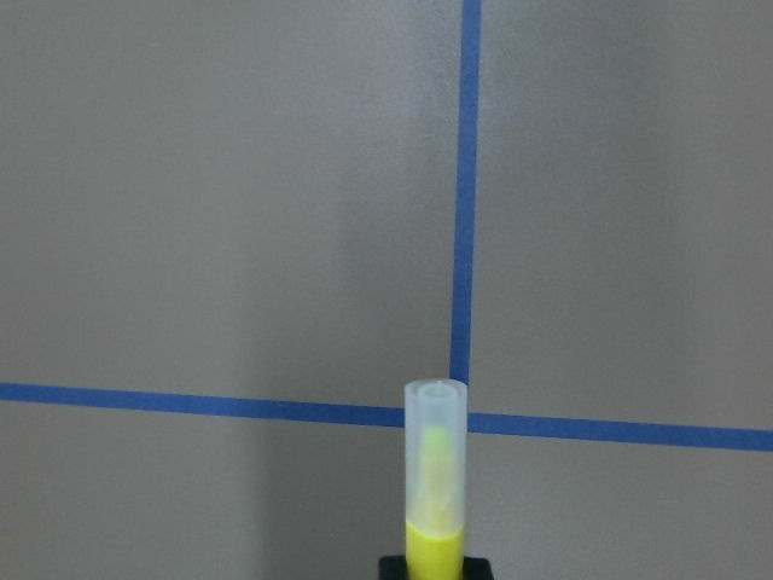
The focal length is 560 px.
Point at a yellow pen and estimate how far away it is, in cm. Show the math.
Pixel: (436, 401)
Opposite edges: (406, 479), (464, 479)
Size in the image = 464 - 406 = 58 px
Real size: about 1.6 cm
Distance = focal length * real size / size in the image = 560 * 1.6 / 58 = 15.4 cm
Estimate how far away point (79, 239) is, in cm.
31.9
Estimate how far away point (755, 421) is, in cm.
26.9
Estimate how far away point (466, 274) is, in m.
0.29
